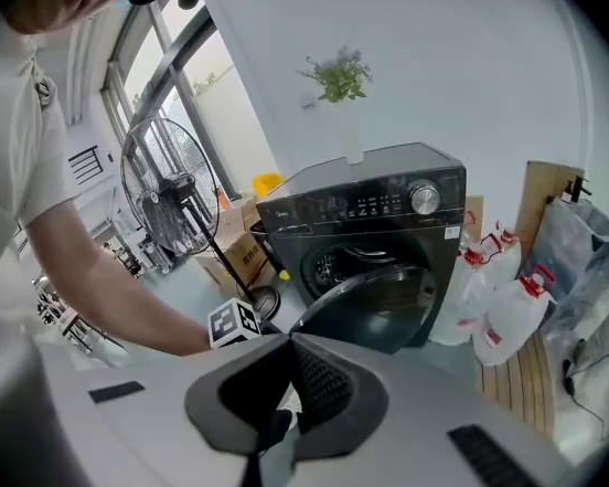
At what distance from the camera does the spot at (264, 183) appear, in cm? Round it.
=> 130cm
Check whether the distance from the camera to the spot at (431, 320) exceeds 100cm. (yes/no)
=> no
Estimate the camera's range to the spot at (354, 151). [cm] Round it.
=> 52cm
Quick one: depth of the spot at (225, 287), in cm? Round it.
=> 157cm
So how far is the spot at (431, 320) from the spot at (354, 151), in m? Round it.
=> 0.68m
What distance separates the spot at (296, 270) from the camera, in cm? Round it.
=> 64cm
